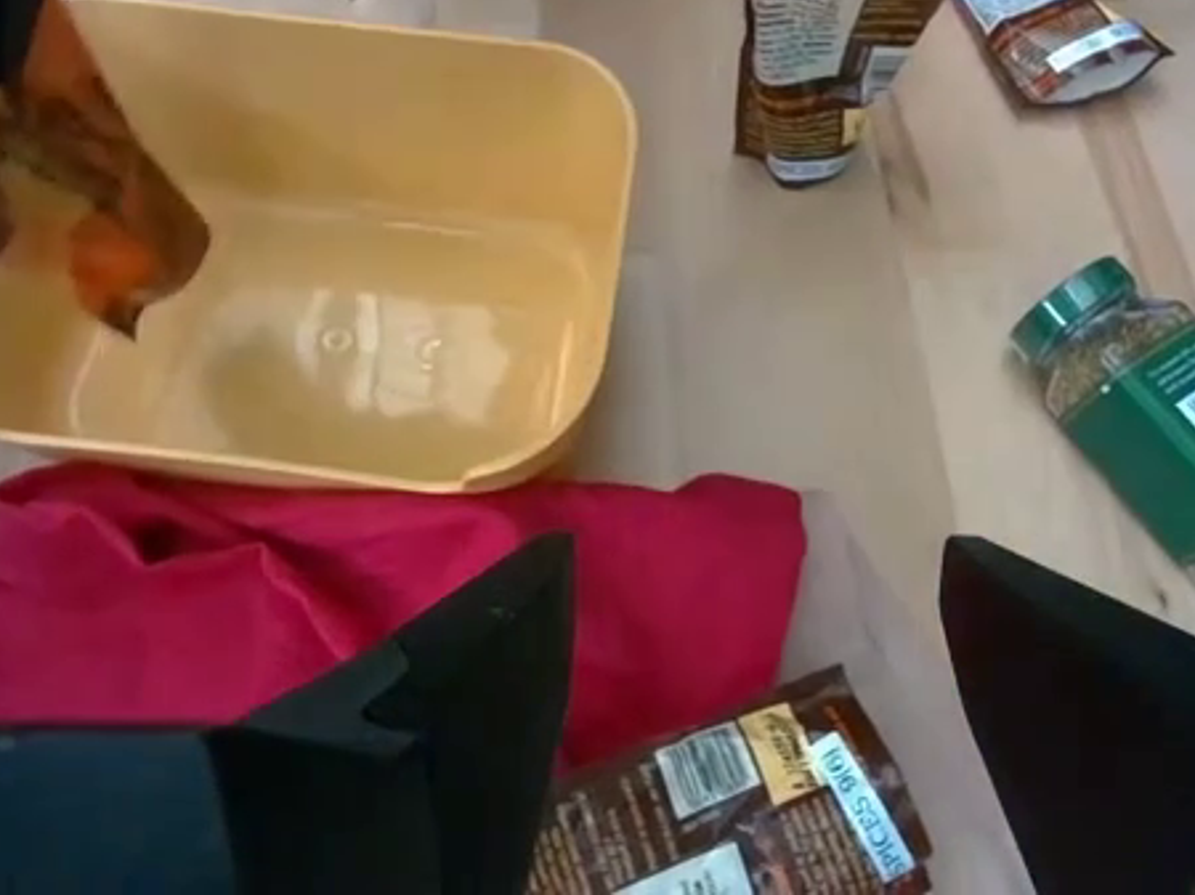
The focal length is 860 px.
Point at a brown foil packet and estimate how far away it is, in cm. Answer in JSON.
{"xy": [763, 806], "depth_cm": 22.6}
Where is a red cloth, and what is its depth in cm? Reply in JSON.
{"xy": [171, 593], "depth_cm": 25.2}
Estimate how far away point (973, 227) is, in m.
0.349
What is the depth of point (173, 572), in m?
0.245
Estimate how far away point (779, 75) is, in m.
0.312
